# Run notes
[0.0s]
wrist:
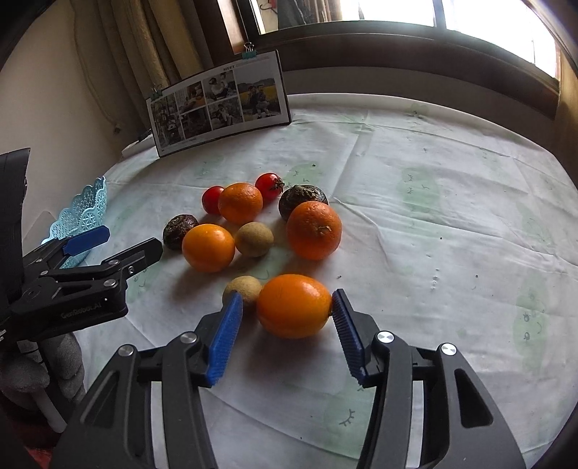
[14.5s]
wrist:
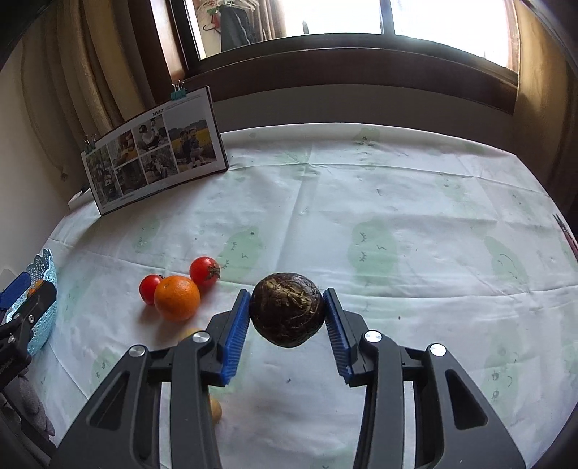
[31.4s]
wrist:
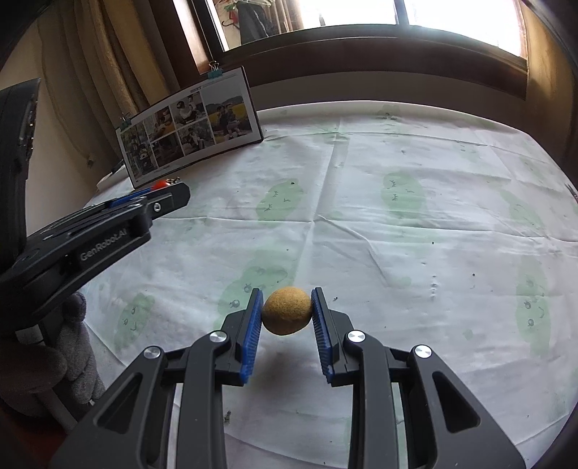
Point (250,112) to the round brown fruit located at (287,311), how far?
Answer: 13.3 in
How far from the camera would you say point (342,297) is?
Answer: 5.5 in
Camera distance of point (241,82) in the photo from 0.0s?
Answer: 12.4 in
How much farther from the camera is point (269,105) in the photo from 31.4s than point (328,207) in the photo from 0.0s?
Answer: 19.7 in
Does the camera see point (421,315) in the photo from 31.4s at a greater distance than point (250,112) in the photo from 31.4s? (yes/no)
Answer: No
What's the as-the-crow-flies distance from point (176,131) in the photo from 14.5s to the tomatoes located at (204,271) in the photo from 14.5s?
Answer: 9.9 in
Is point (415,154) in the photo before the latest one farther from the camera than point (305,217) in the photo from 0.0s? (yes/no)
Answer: Yes
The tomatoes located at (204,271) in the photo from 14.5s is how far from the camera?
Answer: 6.9 in
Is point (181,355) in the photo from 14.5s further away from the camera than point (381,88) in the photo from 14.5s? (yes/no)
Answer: No
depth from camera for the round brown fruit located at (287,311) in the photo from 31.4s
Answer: 4.2 in
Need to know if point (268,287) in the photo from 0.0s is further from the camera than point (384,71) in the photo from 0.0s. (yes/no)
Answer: No
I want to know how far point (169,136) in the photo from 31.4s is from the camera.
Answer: 13.3 in
